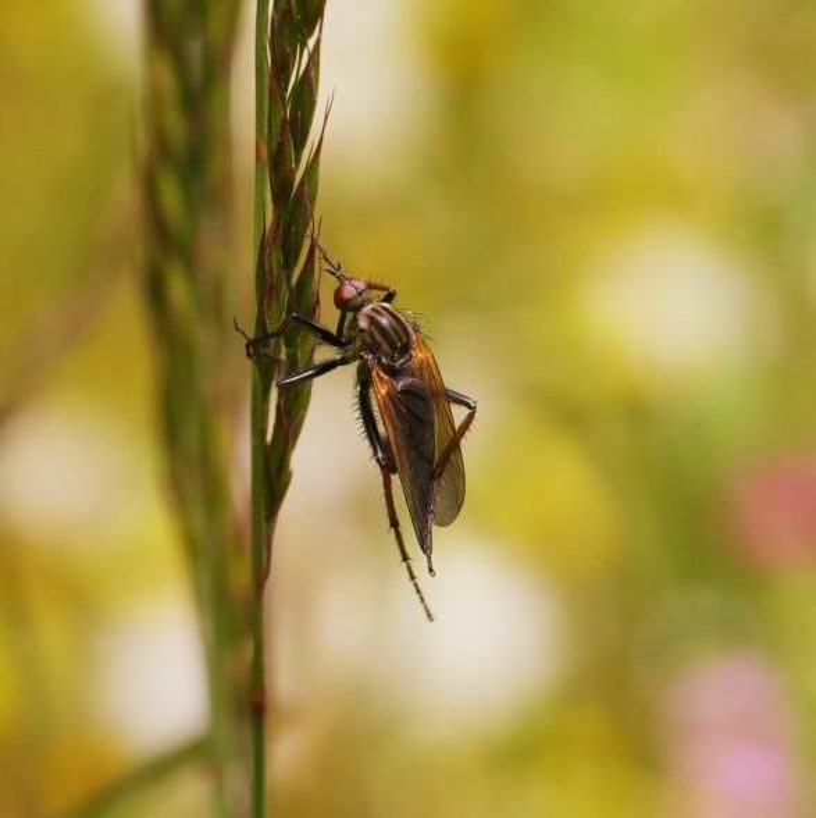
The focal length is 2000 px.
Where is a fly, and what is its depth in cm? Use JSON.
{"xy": [398, 404], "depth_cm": 7.6}
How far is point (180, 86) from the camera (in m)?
0.064
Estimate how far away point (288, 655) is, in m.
0.101
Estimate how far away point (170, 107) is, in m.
0.064
